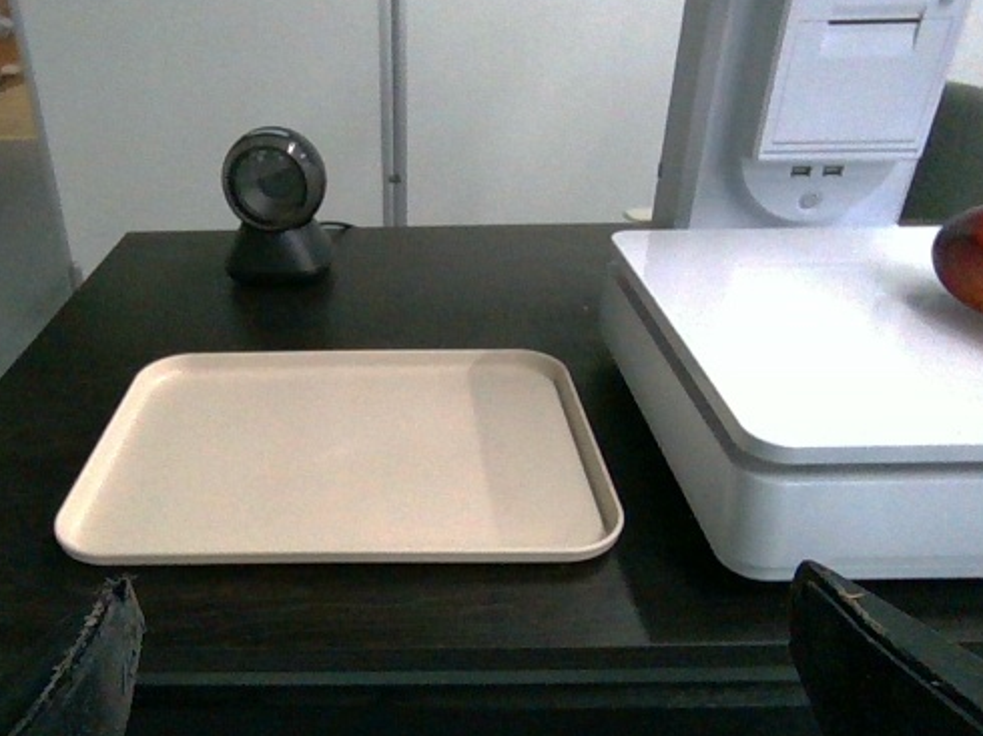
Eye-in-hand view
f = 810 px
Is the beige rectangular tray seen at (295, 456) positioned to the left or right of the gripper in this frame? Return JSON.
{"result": "left"}
